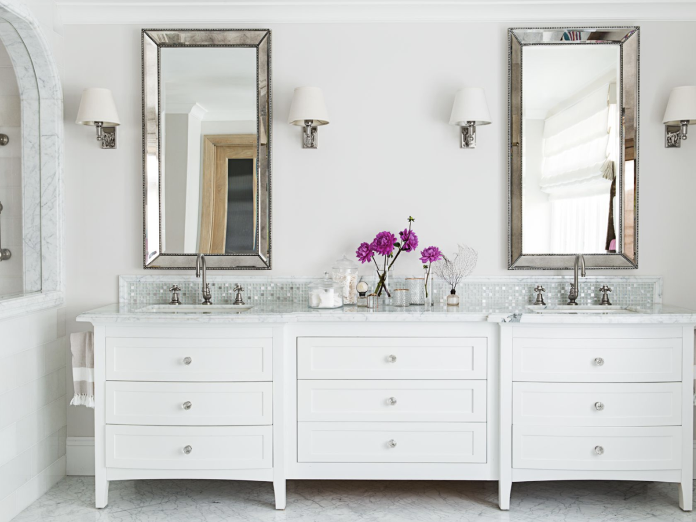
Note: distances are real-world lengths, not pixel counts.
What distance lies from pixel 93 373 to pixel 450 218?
5.97 ft

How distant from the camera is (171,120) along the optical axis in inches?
111

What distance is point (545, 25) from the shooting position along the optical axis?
279 centimetres

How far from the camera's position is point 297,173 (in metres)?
2.83

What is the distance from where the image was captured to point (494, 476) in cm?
242

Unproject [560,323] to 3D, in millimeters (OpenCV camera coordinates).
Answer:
(882, 261, 2342)

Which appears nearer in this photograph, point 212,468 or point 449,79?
point 212,468

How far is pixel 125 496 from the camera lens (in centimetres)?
259

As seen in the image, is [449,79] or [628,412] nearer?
[628,412]

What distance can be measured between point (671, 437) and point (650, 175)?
4.09 ft

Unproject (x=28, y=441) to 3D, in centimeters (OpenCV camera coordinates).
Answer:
(-143, 81, 252)

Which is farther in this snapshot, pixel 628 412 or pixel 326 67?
pixel 326 67

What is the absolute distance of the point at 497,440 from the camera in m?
2.40

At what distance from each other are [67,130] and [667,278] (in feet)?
10.2

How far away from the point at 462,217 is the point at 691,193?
1.13 metres

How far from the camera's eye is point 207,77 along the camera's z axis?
2.81m

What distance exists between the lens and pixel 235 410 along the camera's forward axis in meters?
2.38

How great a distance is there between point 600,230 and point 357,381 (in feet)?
4.70

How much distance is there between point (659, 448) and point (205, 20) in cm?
287

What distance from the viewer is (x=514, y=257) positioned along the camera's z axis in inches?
110

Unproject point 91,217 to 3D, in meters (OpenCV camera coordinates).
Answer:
(-1.30, -0.22, 2.85)
